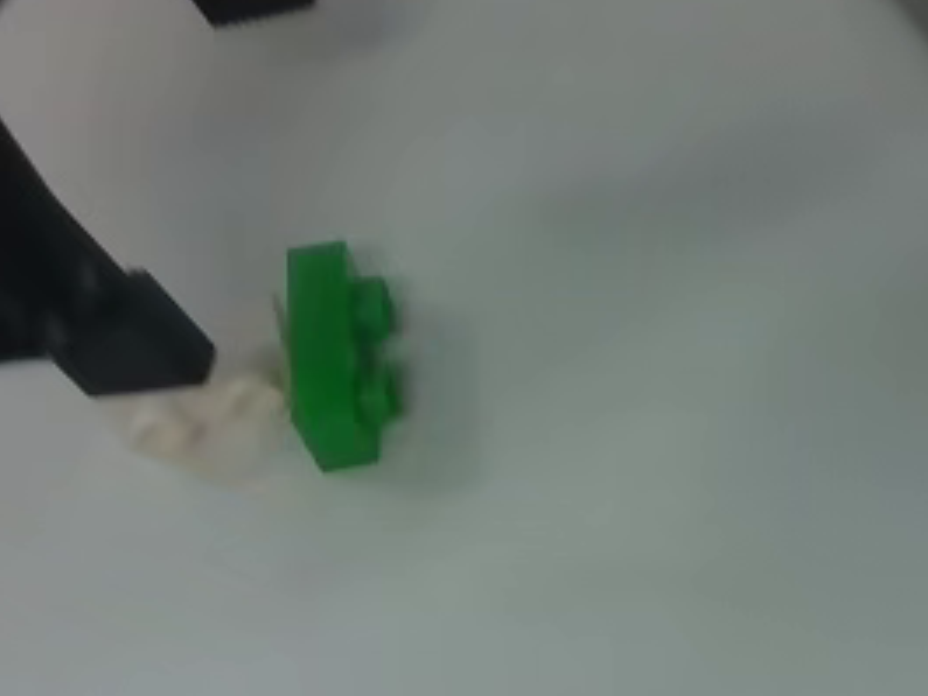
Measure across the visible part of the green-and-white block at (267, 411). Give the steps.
True size: about 4.1 cm
Edges: (194, 471), (395, 309)
Size in pixels = sqrt((395 - 194)^2 + (471 - 309)^2) = 258 px
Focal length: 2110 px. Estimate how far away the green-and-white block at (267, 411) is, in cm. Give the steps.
Depth = focal length * true size / size in pixels = 2110 * 4.1 / 258 = 33.5 cm
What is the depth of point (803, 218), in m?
0.324
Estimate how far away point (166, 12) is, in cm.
37.3
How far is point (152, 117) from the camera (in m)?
0.364
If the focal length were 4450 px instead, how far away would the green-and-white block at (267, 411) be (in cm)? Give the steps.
Depth = focal length * true size / size in pixels = 4450 * 4.1 / 258 = 70.7 cm
